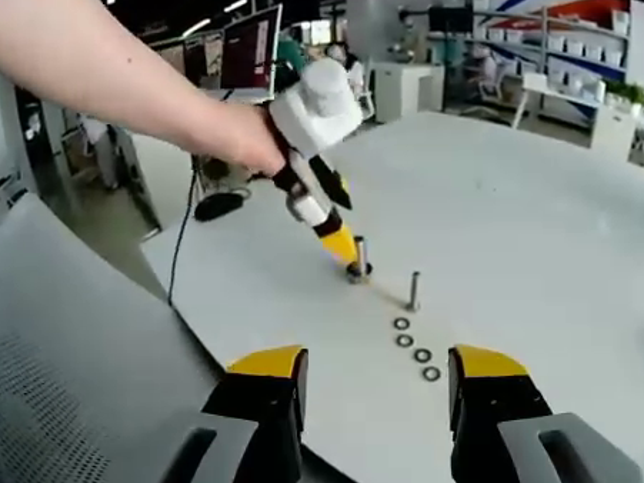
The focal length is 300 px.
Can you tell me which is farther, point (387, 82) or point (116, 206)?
point (387, 82)

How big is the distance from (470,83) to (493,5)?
2045mm

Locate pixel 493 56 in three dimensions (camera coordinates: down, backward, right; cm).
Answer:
(-307.4, -374.4, 276.9)

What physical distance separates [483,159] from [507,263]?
16.90 inches

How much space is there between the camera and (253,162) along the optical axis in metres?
0.258

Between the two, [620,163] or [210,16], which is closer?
[620,163]

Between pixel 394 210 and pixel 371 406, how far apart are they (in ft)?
1.190

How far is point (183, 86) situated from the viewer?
0.199m

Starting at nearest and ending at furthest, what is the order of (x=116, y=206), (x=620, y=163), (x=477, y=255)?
(x=477, y=255) → (x=620, y=163) → (x=116, y=206)

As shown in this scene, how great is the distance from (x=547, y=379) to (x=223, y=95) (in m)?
1.038

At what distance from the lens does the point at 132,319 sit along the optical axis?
0.312 metres

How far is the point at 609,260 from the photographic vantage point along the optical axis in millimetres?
334

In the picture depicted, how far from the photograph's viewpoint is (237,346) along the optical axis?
1.108 ft

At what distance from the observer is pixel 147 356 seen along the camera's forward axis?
29.9cm

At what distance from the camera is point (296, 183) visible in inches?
10.91

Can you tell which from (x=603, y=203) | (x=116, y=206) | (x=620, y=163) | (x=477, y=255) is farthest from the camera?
(x=116, y=206)

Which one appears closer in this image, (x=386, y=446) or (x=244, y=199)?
(x=386, y=446)

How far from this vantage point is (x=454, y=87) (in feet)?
11.710

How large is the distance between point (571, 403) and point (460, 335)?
0.520ft

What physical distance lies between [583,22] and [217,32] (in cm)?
620.1

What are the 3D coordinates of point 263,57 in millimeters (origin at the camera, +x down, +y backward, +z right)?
(-469, -675, -168)

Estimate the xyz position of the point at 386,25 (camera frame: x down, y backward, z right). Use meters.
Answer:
(-4.179, -4.677, 1.115)

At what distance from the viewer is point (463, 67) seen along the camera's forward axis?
3.526 meters
